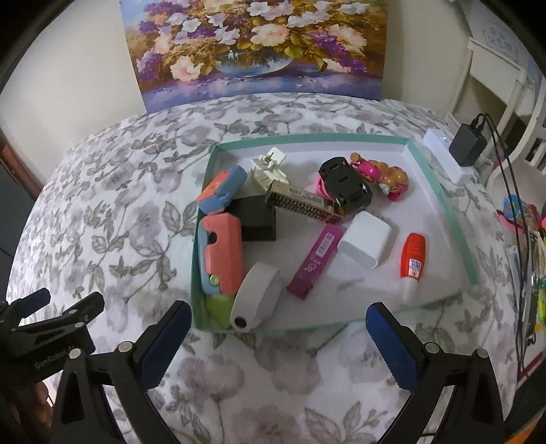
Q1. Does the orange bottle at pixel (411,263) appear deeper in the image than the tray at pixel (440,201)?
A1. no

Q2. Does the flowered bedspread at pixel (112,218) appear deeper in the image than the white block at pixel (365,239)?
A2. yes

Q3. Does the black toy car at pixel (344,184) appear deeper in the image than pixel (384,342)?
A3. yes

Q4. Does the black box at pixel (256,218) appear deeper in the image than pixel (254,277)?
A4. yes

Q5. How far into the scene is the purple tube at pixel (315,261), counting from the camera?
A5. Maybe 7.6 inches.

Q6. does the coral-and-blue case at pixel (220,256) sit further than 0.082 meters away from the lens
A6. yes

